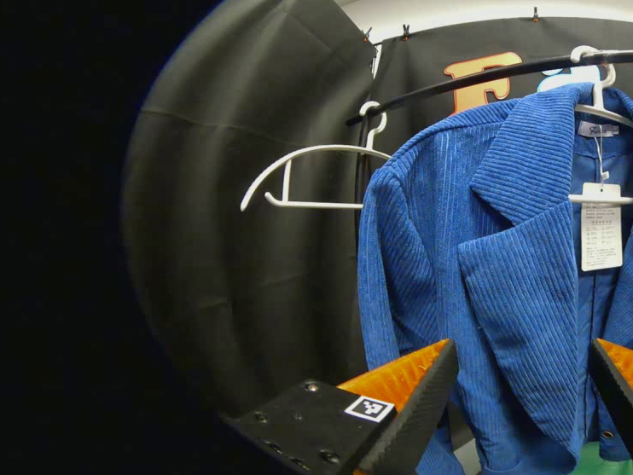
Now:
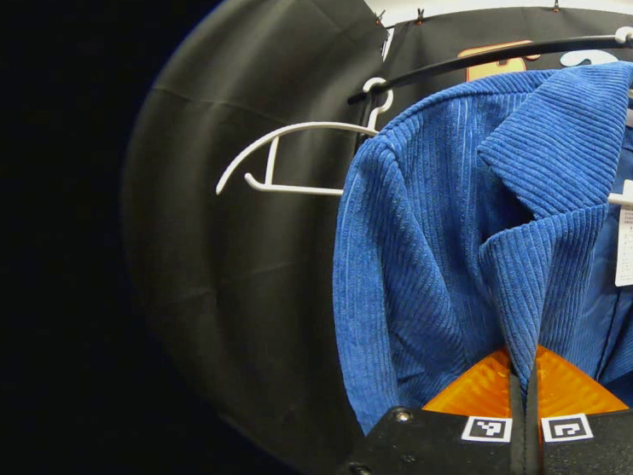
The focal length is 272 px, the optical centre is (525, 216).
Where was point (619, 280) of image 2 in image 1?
[585, 266]
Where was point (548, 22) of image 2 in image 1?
[529, 32]
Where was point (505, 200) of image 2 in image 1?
[481, 208]
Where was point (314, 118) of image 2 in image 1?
[315, 138]
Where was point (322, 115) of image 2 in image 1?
[320, 134]
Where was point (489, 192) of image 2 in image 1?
[466, 202]
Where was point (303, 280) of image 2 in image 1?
[312, 289]
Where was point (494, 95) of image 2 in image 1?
[468, 128]
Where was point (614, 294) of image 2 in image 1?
[590, 279]
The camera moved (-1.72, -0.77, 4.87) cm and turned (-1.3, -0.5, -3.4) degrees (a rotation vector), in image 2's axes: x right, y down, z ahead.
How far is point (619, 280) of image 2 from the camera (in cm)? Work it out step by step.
Match in image 1: (585, 266)
Lens distortion: too large to triangulate
Depth ≈ 19.7 cm
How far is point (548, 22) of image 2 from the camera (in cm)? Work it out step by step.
Match in image 1: (529, 32)
Lens distortion: too large to triangulate
Depth ≈ 77.5 cm
